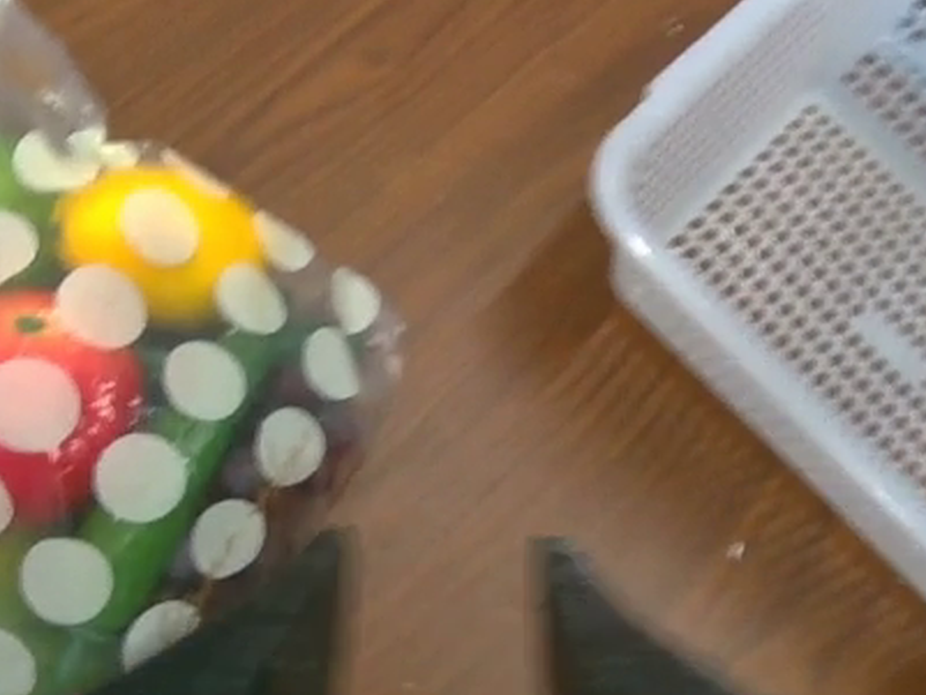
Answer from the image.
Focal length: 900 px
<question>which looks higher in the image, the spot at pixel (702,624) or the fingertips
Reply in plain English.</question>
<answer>In the image, the fingertips appear higher than the spot at pixel (702,624).</answer>
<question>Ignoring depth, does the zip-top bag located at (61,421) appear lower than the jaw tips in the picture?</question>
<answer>No.</answer>
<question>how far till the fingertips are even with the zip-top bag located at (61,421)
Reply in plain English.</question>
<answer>Still 107 millimetres.</answer>
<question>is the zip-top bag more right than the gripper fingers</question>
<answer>No.</answer>
